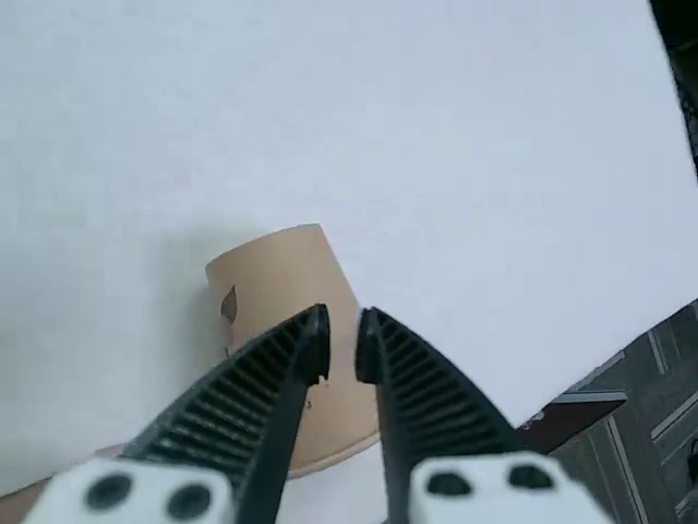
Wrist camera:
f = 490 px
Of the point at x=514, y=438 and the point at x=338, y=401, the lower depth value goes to the point at x=514, y=438.
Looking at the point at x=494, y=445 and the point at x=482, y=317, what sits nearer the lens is the point at x=494, y=445.
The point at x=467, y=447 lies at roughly 8.7 centimeters from the camera.
